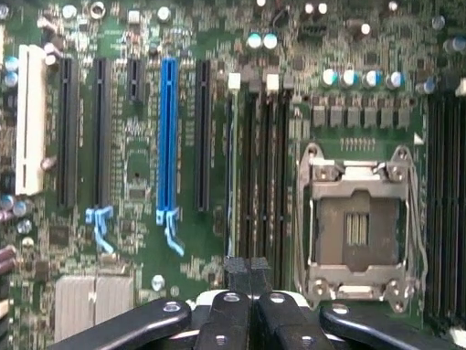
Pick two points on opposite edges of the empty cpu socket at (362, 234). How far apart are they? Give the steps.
Physical span ≈ 8.4 cm
Edge pixels: (360, 299), (365, 161)
Span in the image = √((365 − 360)² + (299 − 161)²) = 138 px
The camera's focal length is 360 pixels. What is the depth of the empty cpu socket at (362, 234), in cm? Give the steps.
Depth = focal length × physical span ÷ span in the image = 360 × 8.4 ÷ 138 = 21.9 cm
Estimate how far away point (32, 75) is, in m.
0.210
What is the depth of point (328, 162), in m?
0.220
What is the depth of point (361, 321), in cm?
8.6
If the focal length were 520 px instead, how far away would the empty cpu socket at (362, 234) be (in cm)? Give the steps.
Depth = focal length × physical span ÷ span in the image = 520 × 8.4 ÷ 138 = 31.7 cm
